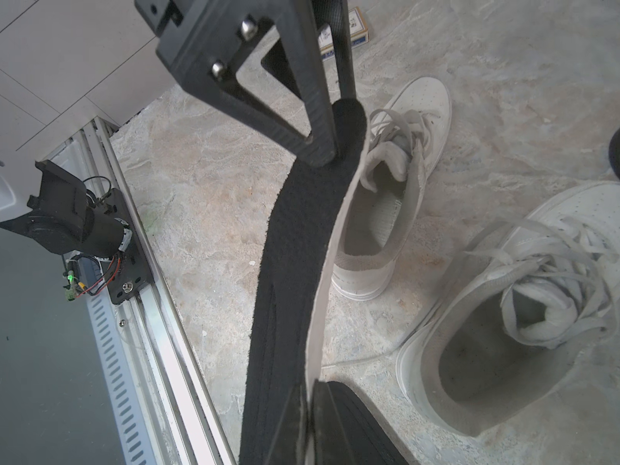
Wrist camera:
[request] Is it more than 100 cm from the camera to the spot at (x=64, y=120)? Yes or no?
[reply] No
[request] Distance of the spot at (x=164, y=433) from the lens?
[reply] I'd say 31.7 cm.
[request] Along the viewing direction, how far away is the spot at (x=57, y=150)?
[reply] Around 59.2 cm.
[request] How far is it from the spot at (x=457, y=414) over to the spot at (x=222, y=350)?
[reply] ~27.7 cm
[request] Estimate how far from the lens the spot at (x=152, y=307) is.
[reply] It's roughly 38.8 cm from the lens.
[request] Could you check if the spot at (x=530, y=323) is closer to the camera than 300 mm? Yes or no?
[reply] Yes
